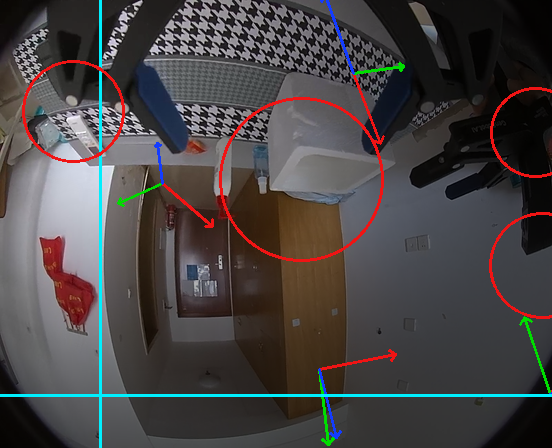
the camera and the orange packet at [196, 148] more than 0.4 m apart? Yes.
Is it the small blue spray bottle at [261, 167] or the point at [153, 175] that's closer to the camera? small blue spray bottle at [261, 167]
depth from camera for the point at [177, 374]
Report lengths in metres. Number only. 1.93
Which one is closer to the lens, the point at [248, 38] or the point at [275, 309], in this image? point at [248, 38]
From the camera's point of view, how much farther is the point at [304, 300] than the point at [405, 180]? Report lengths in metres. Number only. 0.35
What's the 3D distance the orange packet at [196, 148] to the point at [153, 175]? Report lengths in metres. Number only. 2.21
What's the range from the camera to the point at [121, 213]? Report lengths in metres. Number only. 1.36
